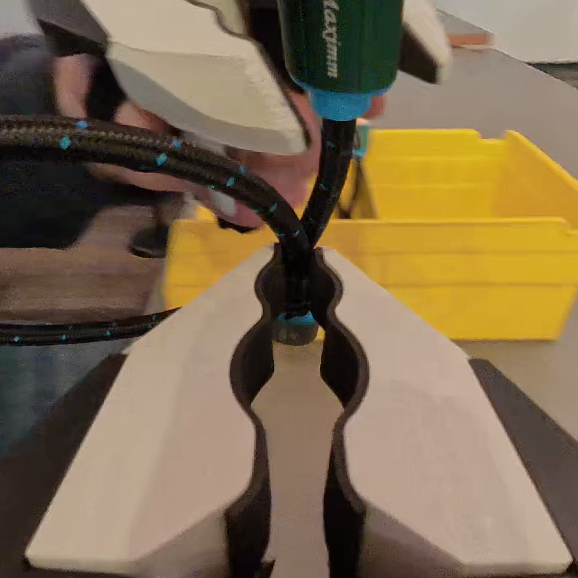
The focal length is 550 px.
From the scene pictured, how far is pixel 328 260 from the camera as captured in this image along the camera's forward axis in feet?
0.406

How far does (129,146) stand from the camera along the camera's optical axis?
92 millimetres

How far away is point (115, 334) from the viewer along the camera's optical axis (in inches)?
6.56

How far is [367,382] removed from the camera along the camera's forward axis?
89mm

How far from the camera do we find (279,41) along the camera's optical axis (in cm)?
18.7

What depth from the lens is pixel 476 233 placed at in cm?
35.1

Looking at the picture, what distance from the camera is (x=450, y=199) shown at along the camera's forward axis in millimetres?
546

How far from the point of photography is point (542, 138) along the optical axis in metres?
0.875

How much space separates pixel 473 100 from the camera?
1.106 meters

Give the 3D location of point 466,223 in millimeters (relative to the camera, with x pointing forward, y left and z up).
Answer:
(347, -112, 41)

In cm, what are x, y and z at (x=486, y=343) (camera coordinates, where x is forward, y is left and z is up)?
(40.8, -14.7, -4.1)
